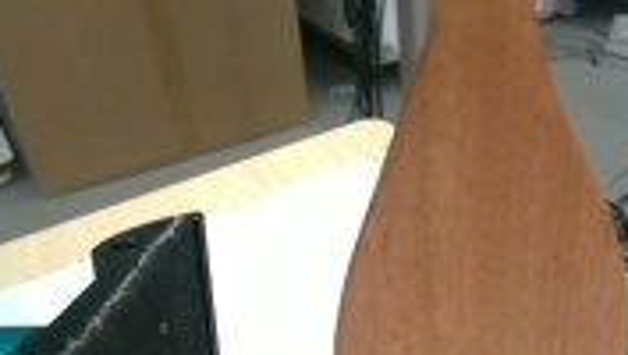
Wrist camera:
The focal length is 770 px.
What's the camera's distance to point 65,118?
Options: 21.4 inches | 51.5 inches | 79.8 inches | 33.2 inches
79.8 inches
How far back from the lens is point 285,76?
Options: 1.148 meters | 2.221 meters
2.221 meters
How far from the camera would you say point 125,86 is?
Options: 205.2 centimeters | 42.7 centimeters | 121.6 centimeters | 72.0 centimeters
205.2 centimeters
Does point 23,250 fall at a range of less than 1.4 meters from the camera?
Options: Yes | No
Yes
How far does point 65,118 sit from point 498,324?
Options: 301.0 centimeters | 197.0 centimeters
197.0 centimeters
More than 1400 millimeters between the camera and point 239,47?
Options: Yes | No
Yes
